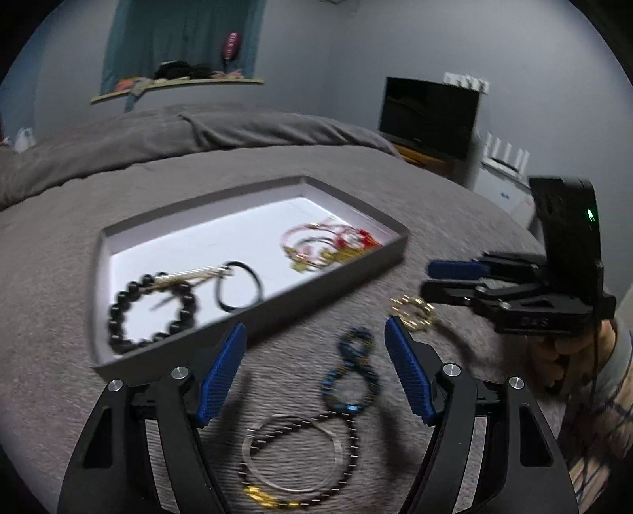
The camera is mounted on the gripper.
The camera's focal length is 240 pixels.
1. Give a pixel on the shallow grey tray, and its distance along the optical axis in m.
(x=253, y=312), 0.14 m
2. From where the camera is, is the surface at (x=338, y=287) the more distant one compared to the surface at (x=283, y=371)? Answer yes or no.
Yes
3. At which pixel can you see a pearl clip, and how far away, in m?
(x=190, y=274), 0.19 m
4. Give me the range from the camera to the dark screen. Round it. Tell me briefly.
The range from the camera to the dark screen is 1.20 m.
